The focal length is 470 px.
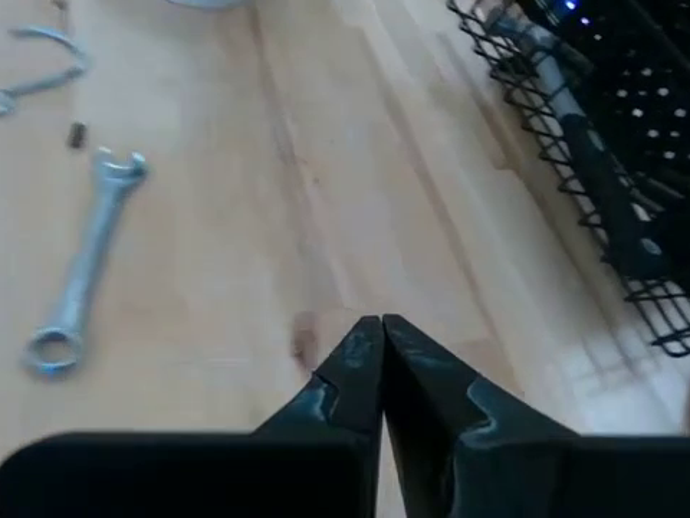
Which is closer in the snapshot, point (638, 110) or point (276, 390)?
point (276, 390)

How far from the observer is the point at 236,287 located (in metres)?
0.236

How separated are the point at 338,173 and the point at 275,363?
0.140 meters

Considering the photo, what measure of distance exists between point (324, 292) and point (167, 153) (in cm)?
11.8

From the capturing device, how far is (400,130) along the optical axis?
36.5 cm

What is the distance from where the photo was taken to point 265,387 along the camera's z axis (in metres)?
0.216

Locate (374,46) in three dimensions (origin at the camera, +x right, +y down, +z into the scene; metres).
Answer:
(0.026, -0.189, 0.413)

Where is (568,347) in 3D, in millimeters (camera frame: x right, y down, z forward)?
(152, 60, 317)

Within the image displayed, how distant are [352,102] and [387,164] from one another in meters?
0.061

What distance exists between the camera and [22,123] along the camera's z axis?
232 mm

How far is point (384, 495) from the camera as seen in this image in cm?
21.3

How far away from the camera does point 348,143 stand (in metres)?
0.330

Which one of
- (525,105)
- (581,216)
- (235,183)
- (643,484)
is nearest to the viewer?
(643,484)

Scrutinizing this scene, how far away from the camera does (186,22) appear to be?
0.324m

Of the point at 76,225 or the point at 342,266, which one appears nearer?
the point at 76,225

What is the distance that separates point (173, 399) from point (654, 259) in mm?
293

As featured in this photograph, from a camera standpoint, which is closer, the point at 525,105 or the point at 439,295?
the point at 439,295

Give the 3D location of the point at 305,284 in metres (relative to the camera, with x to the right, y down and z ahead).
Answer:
(-0.022, 0.014, 0.254)

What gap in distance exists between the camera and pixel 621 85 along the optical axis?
1.453ft

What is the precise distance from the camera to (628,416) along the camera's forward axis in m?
0.307

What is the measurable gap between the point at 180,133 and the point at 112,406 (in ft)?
0.520

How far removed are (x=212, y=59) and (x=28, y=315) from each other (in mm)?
208

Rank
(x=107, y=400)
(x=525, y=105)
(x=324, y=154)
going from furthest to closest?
1. (x=525, y=105)
2. (x=324, y=154)
3. (x=107, y=400)
